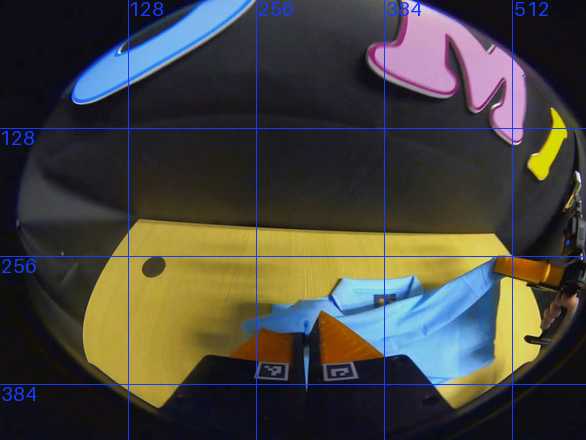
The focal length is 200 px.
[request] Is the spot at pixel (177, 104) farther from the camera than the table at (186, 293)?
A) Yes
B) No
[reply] B) No
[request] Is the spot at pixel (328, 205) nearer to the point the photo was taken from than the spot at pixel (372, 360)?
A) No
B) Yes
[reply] A) No
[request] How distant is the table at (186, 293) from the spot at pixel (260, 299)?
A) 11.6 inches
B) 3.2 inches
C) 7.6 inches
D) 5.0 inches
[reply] D) 5.0 inches
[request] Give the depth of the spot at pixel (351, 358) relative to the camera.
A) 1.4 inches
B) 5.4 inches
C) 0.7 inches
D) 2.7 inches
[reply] D) 2.7 inches
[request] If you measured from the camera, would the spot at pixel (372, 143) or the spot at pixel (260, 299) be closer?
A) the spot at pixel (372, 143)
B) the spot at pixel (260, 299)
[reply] A) the spot at pixel (372, 143)
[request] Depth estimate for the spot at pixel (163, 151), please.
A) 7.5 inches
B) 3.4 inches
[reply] A) 7.5 inches
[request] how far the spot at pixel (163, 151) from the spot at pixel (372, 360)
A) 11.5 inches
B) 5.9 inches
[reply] A) 11.5 inches
